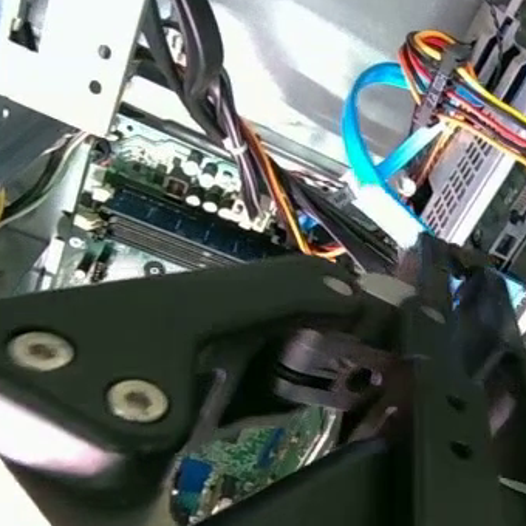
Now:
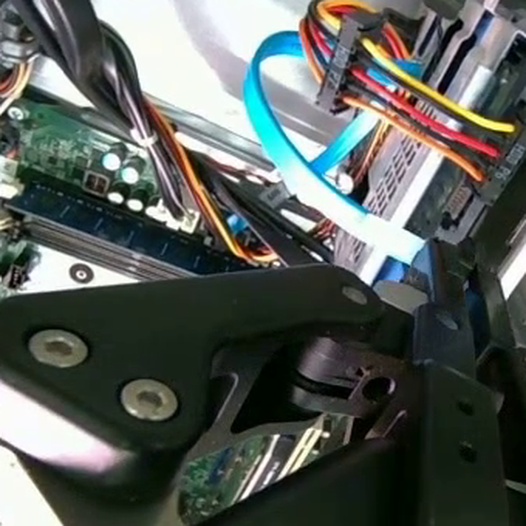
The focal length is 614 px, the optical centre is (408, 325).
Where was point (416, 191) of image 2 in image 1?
[489, 191]
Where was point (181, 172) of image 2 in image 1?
[265, 177]
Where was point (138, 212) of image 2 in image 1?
[212, 213]
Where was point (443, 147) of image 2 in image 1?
[517, 154]
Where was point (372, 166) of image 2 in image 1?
[432, 171]
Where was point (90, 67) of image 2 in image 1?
[204, 87]
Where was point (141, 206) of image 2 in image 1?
[215, 208]
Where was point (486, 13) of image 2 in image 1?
out of view
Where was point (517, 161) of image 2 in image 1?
out of view
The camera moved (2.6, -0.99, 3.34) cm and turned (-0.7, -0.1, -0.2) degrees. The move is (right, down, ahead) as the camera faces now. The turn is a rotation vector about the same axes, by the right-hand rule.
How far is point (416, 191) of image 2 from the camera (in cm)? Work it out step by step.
Match in image 1: (489, 191)
Lens distortion: small
Corrected for the turn = (489, 191) rotated by (0.7, 0.1, 0.2) degrees = (491, 183)
Parallax in x = 491 - 416 = 75 px
Pixels from centre = 491 - 408 = 83 px
Depth = (focal length * move right - pixels from centre * move ahead) / parallax = (614 * 2.6 - 83 * 3.34) / 75 = (1596.4 - 277.22) / 75 = 1319.18 / 75 = 17.6 cm
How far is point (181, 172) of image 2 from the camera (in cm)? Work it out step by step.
Match in image 1: (265, 177)
Lens distortion: small
Corrected for the turn = (265, 177) rotated by (0.7, 0.1, 0.2) degrees = (266, 169)
Parallax in x = 266 - 181 = 85 px
Pixels from centre = 266 - 408 = -142 px
Depth = (focal length * move right - pixels from centre * move ahead) / parallax = (614 * 2.6 - (-142) * 3.34) / 85 = (1596.4 - (-474.28)) / 85 = 2070.68 / 85 = 24.4 cm
